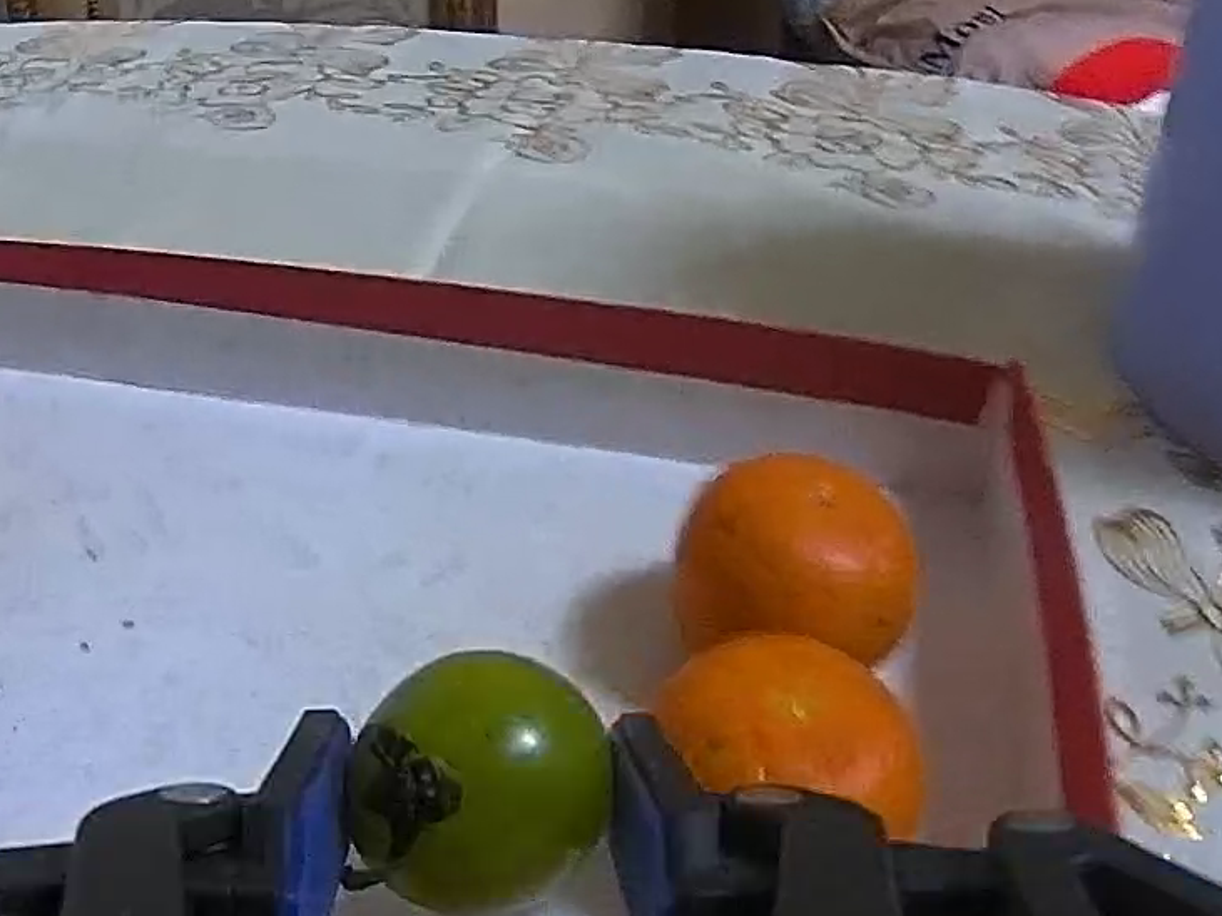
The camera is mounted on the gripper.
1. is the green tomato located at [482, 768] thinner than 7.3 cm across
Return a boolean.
True
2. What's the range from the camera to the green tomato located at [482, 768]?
It's about 12.6 cm away.
